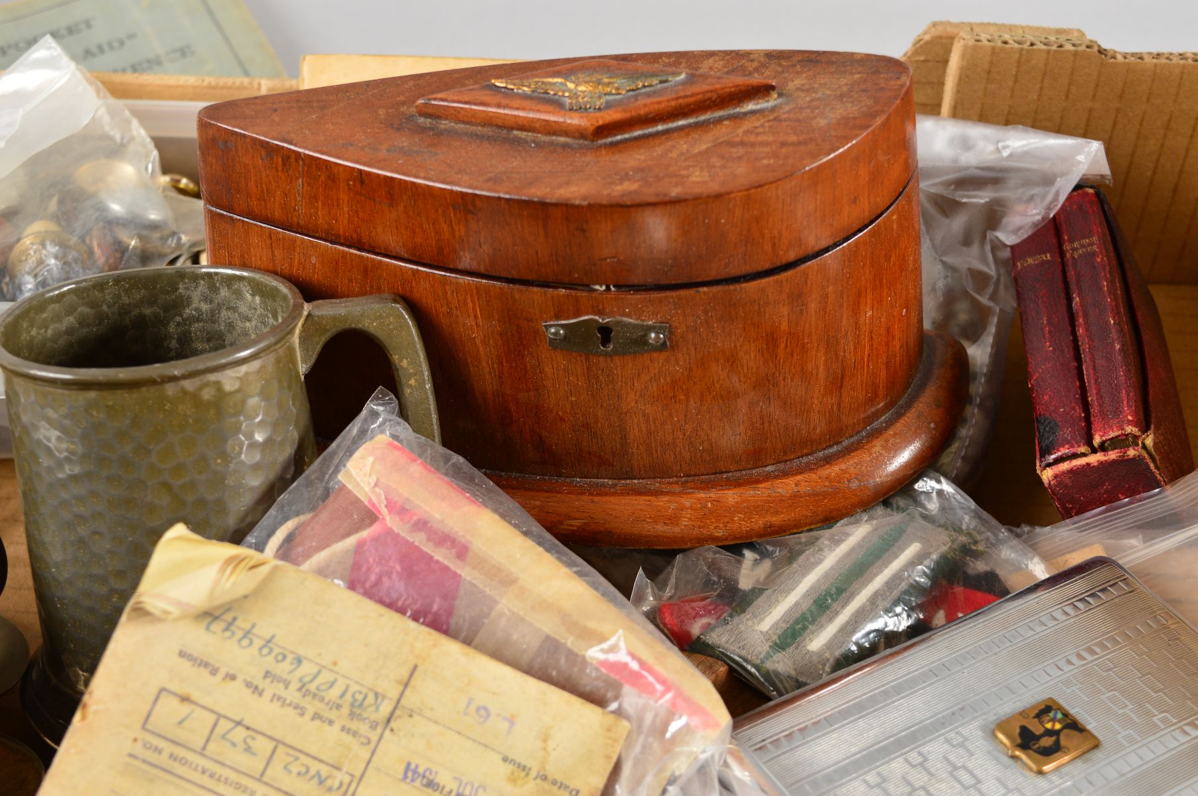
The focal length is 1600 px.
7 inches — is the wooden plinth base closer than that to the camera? no
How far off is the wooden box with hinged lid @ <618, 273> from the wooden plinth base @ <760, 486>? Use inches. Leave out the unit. 3
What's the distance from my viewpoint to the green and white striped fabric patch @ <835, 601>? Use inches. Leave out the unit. 18
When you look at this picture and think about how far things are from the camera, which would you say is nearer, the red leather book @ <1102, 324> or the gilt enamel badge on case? gilt enamel badge on case
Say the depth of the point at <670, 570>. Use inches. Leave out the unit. 19
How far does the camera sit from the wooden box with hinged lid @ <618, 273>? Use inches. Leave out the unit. 17
